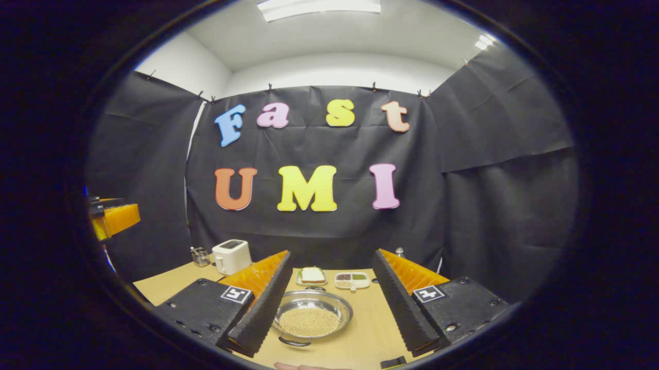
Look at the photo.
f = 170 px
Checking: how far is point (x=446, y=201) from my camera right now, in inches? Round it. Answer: Close to 35 inches.
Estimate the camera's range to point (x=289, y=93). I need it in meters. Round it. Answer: Somewhere near 1.10 meters.
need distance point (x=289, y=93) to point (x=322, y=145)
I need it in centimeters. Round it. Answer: Somewhere around 63 centimeters.
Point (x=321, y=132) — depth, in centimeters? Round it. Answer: It's 104 centimeters away.
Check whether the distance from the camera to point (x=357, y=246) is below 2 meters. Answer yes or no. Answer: yes
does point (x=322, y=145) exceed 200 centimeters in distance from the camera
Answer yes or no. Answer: no
